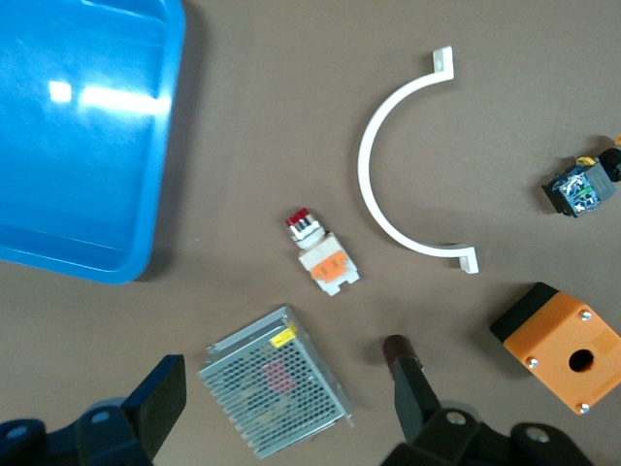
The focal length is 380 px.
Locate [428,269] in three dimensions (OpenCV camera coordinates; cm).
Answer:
(11.2, 3.1, 36.6)

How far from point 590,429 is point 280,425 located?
32.8 cm

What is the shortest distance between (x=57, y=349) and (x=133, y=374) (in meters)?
0.082

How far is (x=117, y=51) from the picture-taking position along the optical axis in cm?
33.2

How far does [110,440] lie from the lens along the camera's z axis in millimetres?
94

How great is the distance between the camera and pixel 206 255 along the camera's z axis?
367 millimetres

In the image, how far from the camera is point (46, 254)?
0.342 meters

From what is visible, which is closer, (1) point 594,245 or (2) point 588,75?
(2) point 588,75

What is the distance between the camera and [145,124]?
34.3 centimetres

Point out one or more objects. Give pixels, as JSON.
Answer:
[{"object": "mesh box", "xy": [277, 382]}]

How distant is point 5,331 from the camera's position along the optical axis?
38.7 cm

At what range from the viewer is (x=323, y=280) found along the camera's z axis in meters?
0.341

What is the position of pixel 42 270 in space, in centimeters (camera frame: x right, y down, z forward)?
(-27.2, 3.3, 37.3)

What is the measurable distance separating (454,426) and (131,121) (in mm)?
354

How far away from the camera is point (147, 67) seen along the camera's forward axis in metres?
0.334

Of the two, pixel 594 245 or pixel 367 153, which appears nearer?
pixel 367 153

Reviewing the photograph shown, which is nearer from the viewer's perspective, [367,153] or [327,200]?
[367,153]

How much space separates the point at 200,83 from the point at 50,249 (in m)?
0.208
